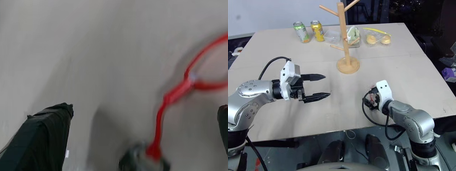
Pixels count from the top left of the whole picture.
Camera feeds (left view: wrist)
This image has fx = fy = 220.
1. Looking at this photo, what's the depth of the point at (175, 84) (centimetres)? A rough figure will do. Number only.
12
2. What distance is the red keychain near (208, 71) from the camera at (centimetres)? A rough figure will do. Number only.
12
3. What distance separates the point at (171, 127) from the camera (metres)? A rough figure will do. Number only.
0.11
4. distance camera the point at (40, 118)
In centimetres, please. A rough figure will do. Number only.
8
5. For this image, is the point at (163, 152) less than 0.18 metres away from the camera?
yes
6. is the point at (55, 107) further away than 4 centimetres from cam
yes
